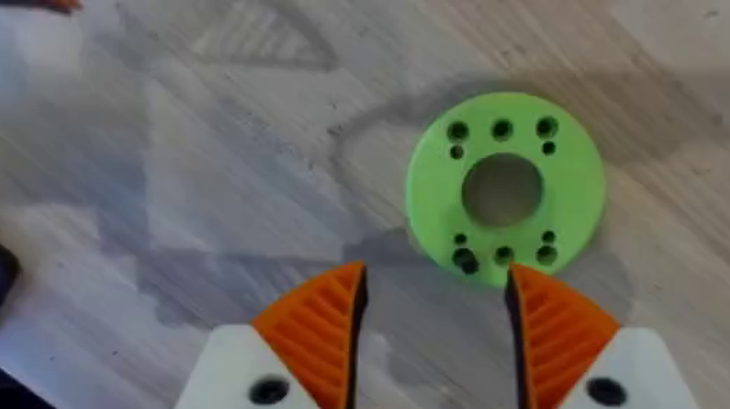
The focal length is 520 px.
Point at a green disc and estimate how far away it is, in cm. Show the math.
Position in the image: (506, 176)
Endpoints: (407, 189), (605, 189)
Apparent size = 605 − 407 = 198 px
Actual size ≈ 8.8 cm
Depth = focal length × actual size ÷ apparent size = 520 × 8.8 ÷ 198 = 23.1 cm
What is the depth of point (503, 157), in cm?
24.5
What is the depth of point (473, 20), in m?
0.233
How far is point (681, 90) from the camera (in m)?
0.231
